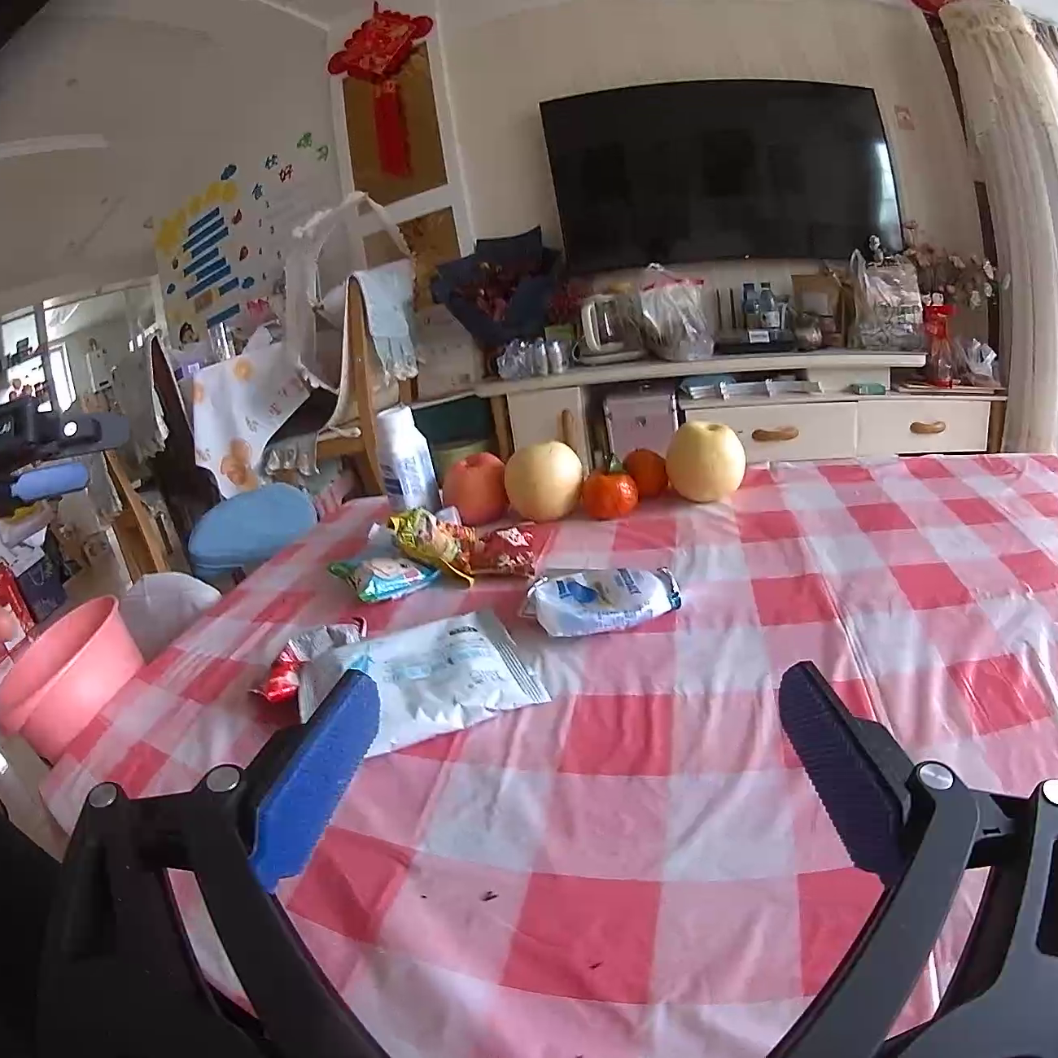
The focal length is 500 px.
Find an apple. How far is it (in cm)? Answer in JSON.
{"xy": [705, 453], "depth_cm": 46.3}
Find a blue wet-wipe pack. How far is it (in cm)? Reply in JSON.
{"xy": [592, 601], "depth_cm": 32.3}
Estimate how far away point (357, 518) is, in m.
0.621
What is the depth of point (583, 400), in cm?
153.1
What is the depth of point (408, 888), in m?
0.171
